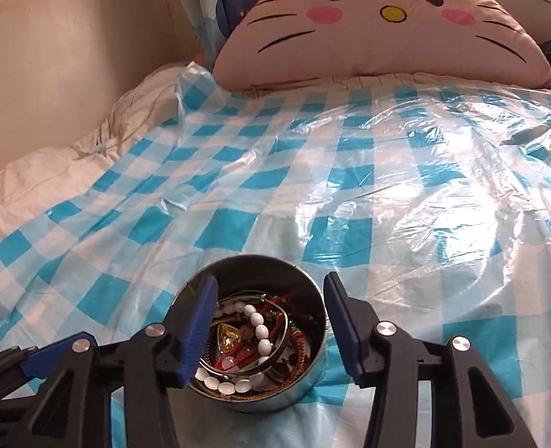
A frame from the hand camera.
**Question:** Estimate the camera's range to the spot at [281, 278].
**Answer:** 16.6 cm

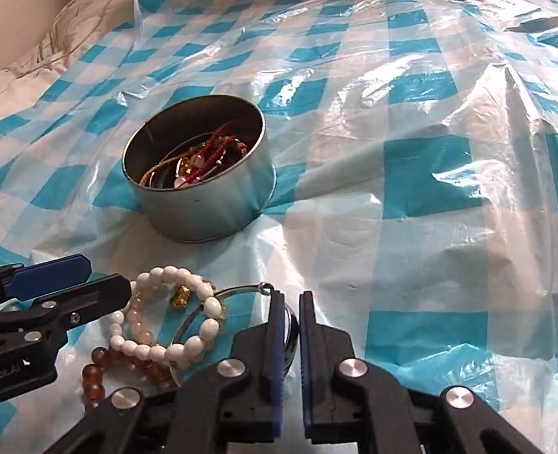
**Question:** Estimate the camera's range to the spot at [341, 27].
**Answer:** 40.3 cm

